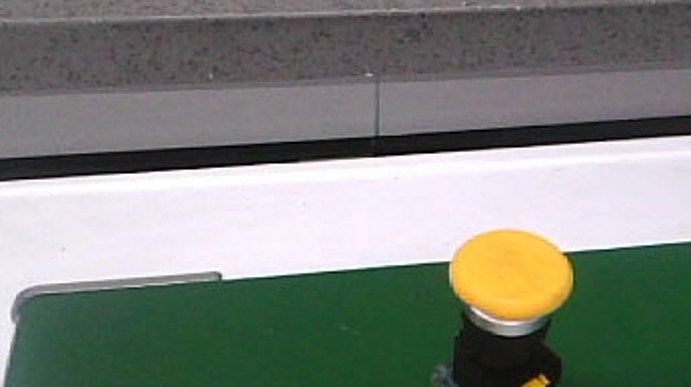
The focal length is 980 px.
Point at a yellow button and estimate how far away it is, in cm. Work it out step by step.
Location: (514, 276)
Endpoints: (450, 275), (572, 275)
Apparent size = 572 - 450 = 122 px
Actual size ≈ 3.6 cm
Distance = focal length × actual size / apparent size = 980 × 3.6 / 122 = 28.9 cm
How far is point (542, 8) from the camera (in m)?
0.53
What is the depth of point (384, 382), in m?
0.36
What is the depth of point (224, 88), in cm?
53.8
